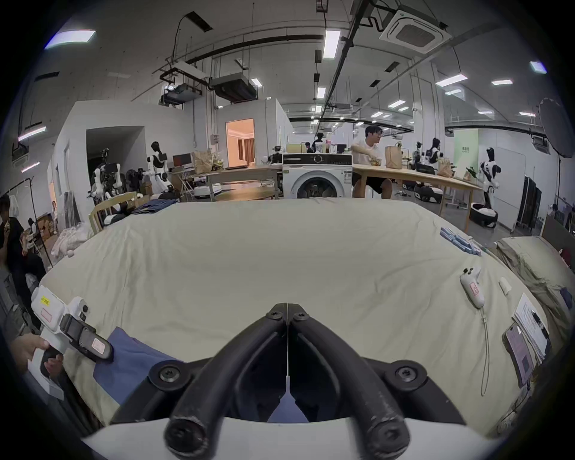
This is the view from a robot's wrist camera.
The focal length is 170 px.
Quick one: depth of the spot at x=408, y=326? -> ~0.211 metres
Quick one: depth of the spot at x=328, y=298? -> ~0.297 metres
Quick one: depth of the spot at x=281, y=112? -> ~5.823 metres
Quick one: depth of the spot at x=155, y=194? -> ~3.057 metres
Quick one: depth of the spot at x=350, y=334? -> ~0.221 metres
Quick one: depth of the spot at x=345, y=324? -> ~0.240 metres
